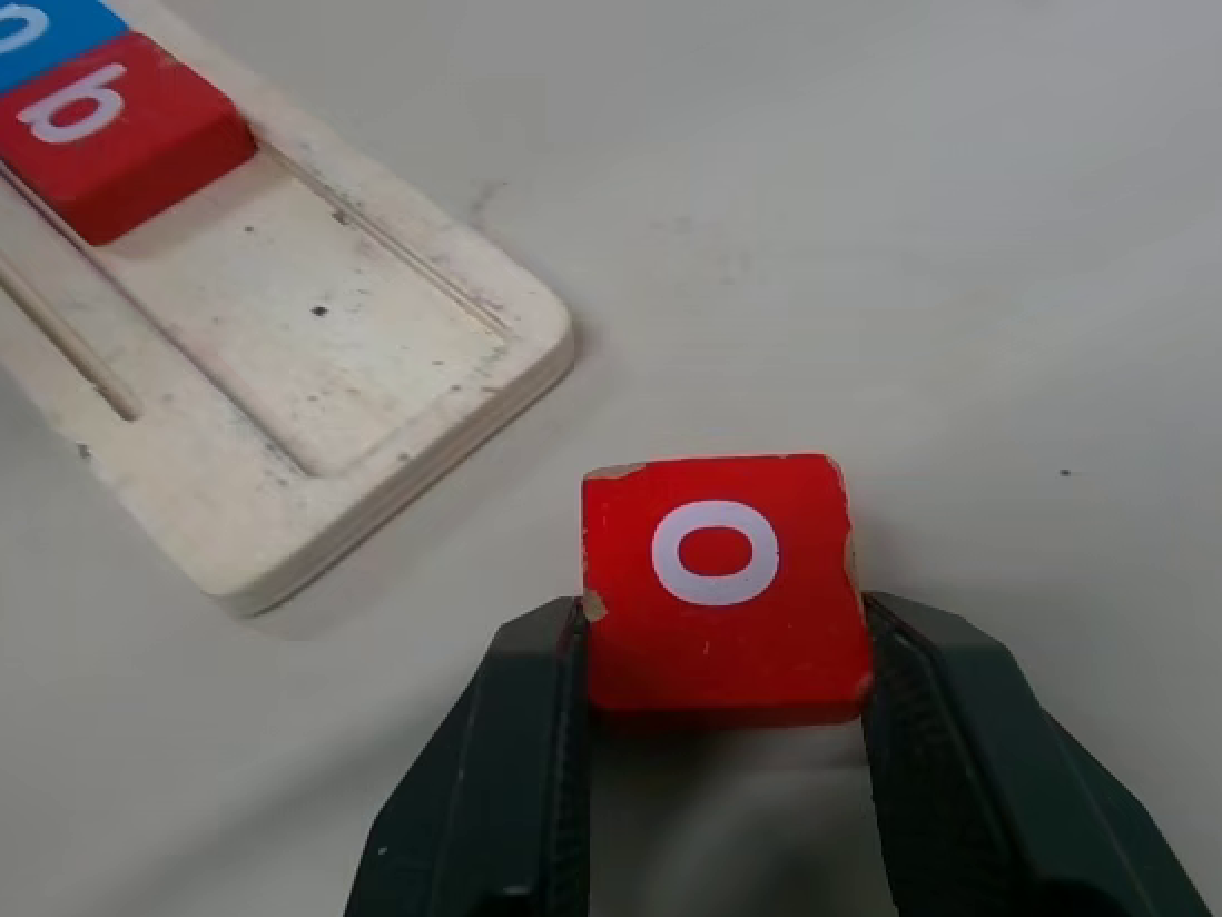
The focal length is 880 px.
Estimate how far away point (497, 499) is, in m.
0.110
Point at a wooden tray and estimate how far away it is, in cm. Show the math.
Position in the image: (314, 379)
Endpoints: (50, 422), (355, 152)
Size in pixels = √((355 − 50)² + (422 − 152)²) = 407 px
True size ≈ 6.0 cm
Depth = focal length × true size / size in pixels = 880 × 6.0 / 407 = 13.0 cm
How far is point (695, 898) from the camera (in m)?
0.088
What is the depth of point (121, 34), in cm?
14.5
